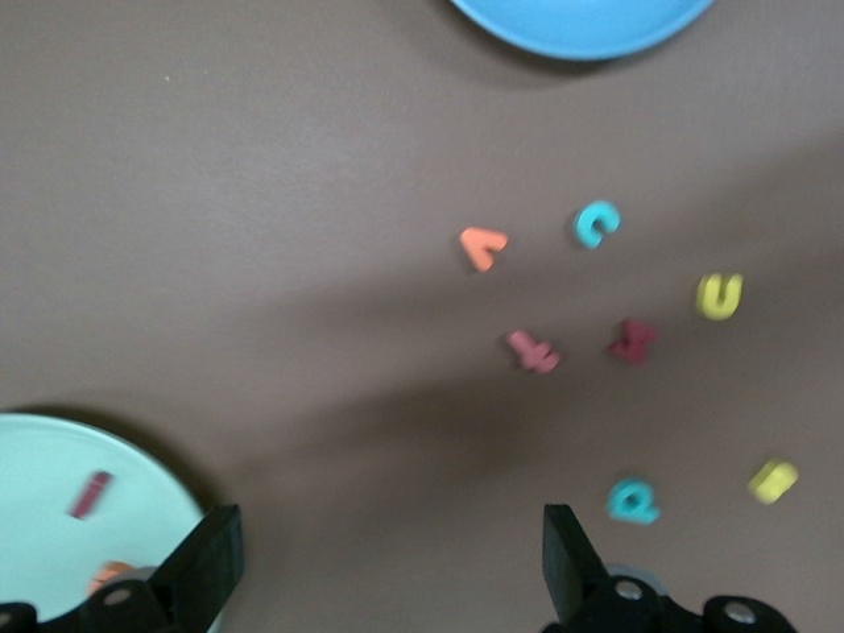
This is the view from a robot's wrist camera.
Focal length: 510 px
* **tool tip to the blue plate seen at (567, 29) along axis:** 5in
* **Image up/down needed from the gripper's centerline for the blue plate seen at (567, 29):** up
* **the blue plate seen at (567, 29) left or right of hand:** right
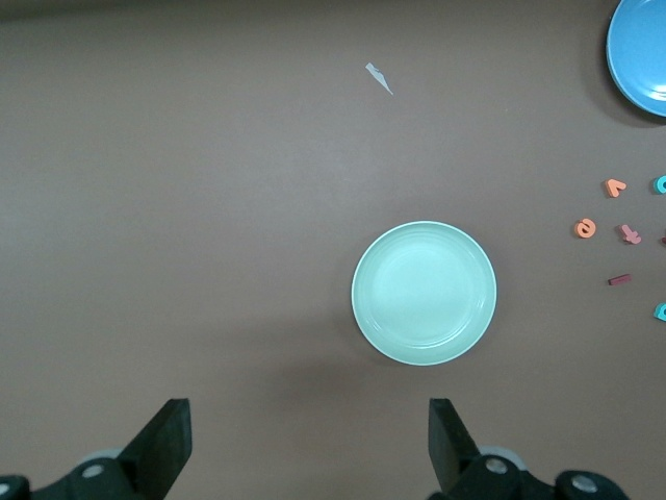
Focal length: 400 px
* **tool tip to the blue plate seen at (424, 286) along axis:** 16in
* **the blue plate seen at (424, 286) left or right of hand:** right
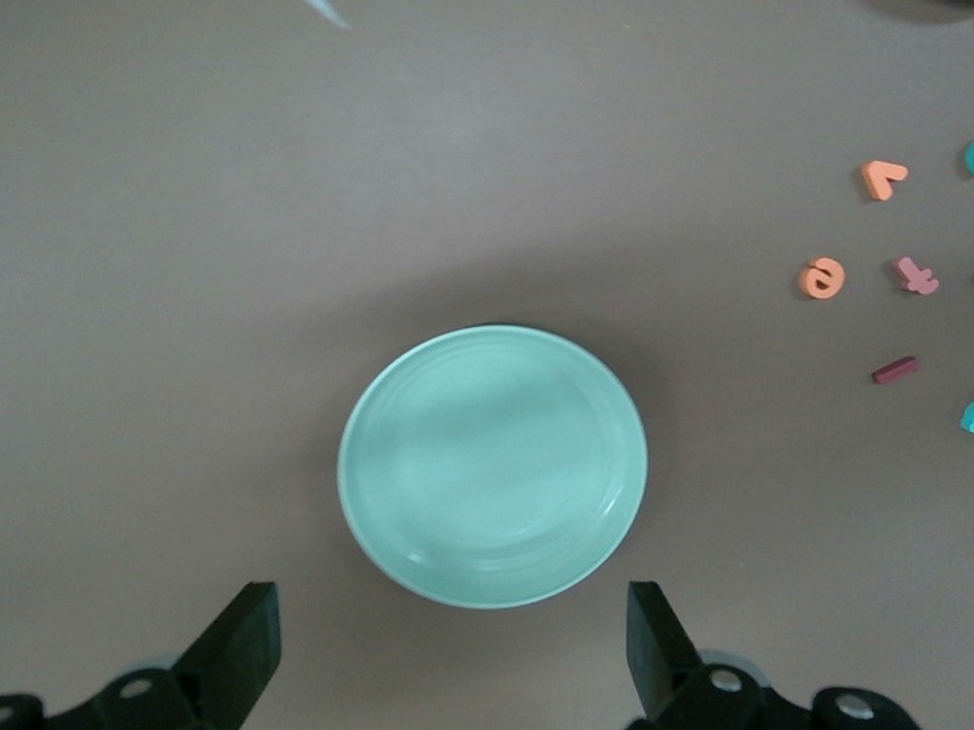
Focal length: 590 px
* **tool tip to the blue plate seen at (495, 463) along axis:** 9in
* **the blue plate seen at (495, 463) left or right of hand:** right
